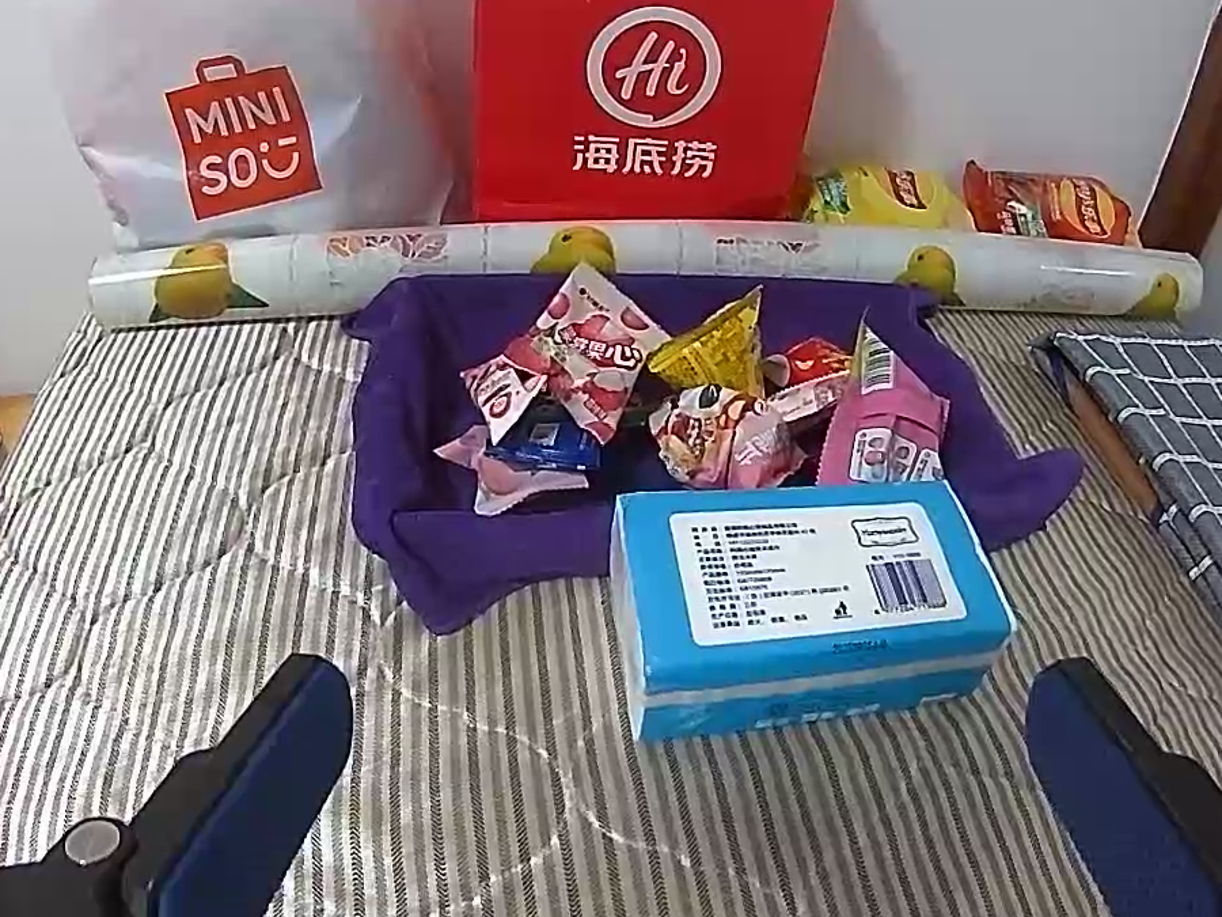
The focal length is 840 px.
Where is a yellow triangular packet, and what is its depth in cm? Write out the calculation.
Pixel: (709, 343)
Edge pixels: (665, 340), (761, 340)
Size in the image = 761 - 665 = 96 px
Physical size ≈ 5.0 cm
Depth = focal length × physical size / size in the image = 840 × 5.0 / 96 = 43.8 cm
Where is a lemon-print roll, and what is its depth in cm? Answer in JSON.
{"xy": [648, 257], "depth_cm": 51.9}
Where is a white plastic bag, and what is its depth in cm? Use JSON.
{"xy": [238, 42], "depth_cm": 39.0}
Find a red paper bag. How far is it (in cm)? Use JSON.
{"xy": [653, 42], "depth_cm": 47.7}
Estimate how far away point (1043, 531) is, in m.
0.45
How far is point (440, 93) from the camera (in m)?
0.57
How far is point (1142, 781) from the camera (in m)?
0.08
